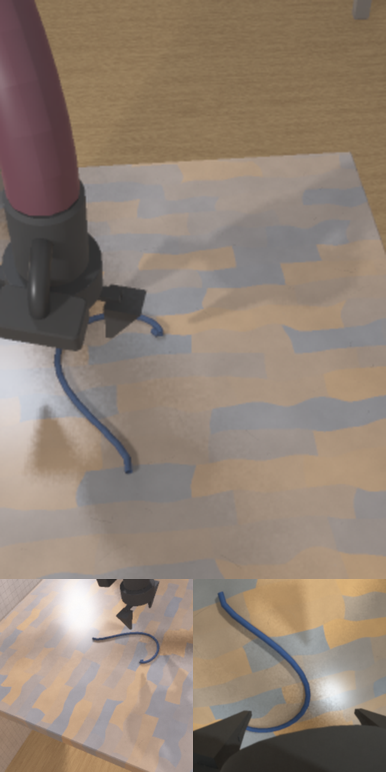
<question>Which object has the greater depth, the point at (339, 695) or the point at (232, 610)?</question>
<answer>point at (339, 695)</answer>
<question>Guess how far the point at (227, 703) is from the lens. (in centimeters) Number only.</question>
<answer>15.8</answer>
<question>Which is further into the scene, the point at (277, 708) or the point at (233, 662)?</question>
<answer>point at (277, 708)</answer>
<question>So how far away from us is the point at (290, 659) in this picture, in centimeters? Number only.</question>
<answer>13.9</answer>
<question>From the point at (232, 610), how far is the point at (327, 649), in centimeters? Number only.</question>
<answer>9.9</answer>
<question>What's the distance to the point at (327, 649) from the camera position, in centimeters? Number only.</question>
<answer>14.5</answer>
